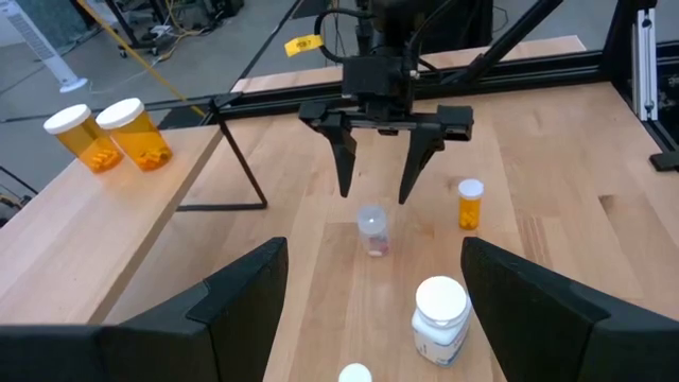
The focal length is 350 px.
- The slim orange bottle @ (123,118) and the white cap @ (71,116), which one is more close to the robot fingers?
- the slim orange bottle
